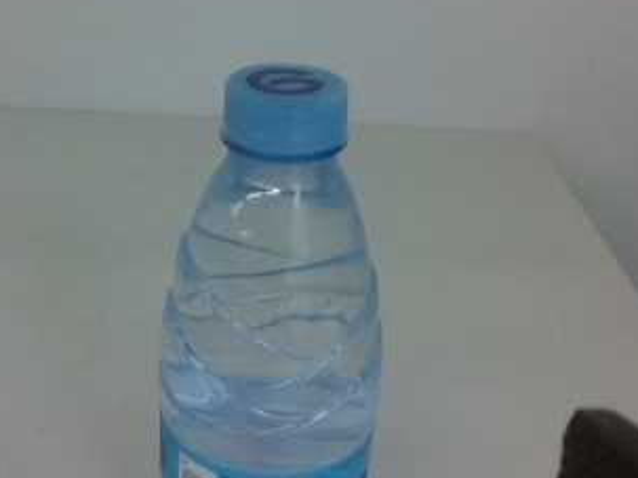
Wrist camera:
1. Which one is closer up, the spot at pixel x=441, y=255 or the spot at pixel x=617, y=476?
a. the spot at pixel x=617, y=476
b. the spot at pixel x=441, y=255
a
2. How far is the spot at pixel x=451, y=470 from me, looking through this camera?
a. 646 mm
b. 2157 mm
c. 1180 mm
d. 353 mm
d
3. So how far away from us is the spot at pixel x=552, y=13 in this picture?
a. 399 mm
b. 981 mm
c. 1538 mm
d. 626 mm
d
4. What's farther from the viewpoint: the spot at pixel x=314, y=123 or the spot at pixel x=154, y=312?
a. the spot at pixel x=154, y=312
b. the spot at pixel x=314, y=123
a
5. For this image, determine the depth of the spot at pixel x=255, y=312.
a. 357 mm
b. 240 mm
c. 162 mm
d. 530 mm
b
